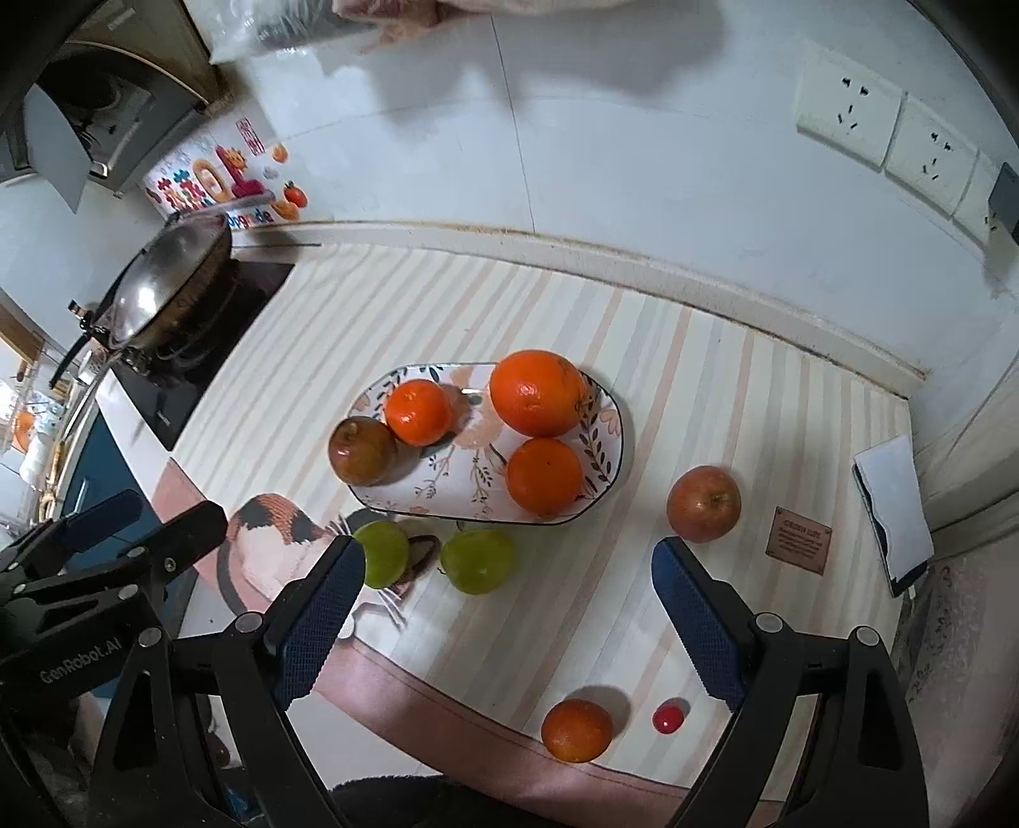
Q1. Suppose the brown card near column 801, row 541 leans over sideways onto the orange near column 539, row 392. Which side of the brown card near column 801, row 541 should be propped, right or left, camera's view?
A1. left

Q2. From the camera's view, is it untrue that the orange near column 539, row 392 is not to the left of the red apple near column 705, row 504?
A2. yes

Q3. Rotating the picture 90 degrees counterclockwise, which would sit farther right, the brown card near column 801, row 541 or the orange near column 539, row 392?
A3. the brown card

